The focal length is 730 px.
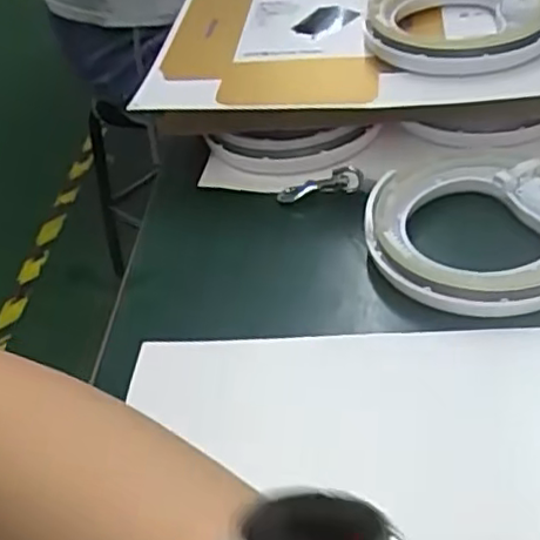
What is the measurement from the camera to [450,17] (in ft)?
1.745

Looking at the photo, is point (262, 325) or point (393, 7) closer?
point (262, 325)

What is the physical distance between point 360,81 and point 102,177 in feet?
3.889

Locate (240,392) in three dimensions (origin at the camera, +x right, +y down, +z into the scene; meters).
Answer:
(-0.016, 0.068, 0.405)

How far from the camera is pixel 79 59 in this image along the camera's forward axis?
3.999 ft

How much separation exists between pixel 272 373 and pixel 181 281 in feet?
0.296

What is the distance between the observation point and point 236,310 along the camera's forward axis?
0.412 metres

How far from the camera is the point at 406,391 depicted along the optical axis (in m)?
0.386

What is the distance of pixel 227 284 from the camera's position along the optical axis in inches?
17.21

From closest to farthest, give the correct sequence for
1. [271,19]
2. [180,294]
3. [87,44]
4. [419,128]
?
[180,294]
[419,128]
[271,19]
[87,44]

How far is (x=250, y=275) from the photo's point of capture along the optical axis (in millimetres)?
439

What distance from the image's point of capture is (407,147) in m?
0.495

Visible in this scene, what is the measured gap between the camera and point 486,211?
43.9cm

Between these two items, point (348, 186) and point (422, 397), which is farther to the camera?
point (348, 186)

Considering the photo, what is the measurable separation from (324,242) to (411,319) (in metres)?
0.088

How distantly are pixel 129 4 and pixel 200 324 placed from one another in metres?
0.791

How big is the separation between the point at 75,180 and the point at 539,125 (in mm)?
1756

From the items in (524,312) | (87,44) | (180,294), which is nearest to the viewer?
(524,312)

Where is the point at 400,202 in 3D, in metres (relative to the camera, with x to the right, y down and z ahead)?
(0.079, -0.040, 0.434)

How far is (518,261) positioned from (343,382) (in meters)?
0.113

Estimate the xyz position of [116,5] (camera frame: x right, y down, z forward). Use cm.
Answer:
(-22.2, -38.4, 107.3)

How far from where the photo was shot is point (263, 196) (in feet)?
1.599
